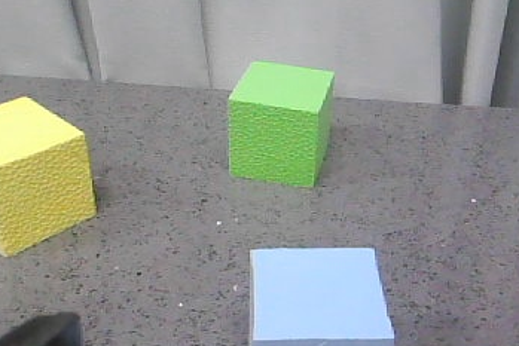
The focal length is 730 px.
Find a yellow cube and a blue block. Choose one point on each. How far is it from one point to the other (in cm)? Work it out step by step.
Yellow cube: pixel (14, 162), depth ≈ 39.6 cm
Blue block: pixel (320, 325), depth ≈ 30.8 cm
Offset in the image plane ≈ 18.1 cm
Depth offset = 39.6 - 30.8 = 8.8 cm
Straight-line distance = √(offset in the image plane² + depth offset²) = √(18.1² + 8.8²) = 20.1 cm
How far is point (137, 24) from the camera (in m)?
0.571
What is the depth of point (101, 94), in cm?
58.7
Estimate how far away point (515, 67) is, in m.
0.629
